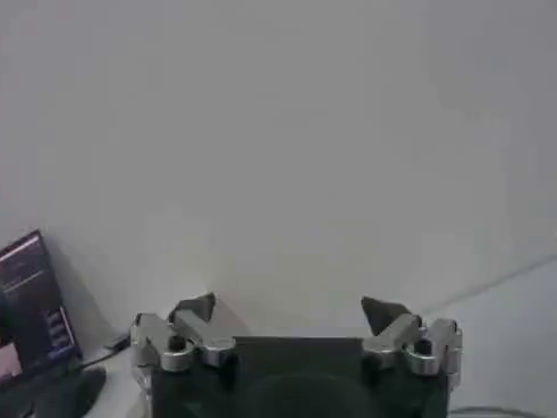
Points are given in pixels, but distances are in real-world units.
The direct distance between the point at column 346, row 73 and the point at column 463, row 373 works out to 452 mm.
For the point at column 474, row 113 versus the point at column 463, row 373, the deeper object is the point at column 474, row 113.
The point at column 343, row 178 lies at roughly 614 mm from the camera.
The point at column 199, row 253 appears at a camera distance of 676 mm.
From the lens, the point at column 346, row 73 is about 577 mm away.
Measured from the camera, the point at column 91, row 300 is 726 mm away.
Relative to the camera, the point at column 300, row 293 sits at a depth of 670 mm.
